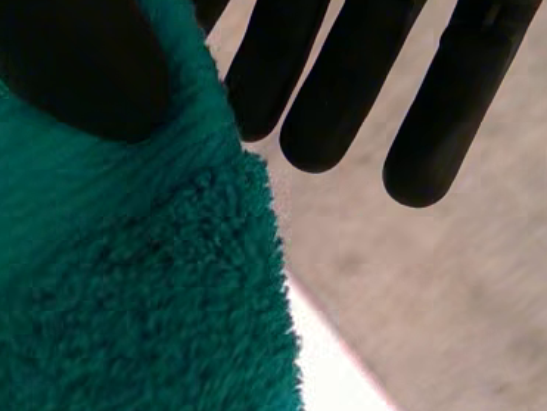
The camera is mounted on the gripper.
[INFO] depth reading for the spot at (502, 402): 24 inches
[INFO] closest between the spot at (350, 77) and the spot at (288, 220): The spot at (350, 77)
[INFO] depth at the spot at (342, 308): 27 inches
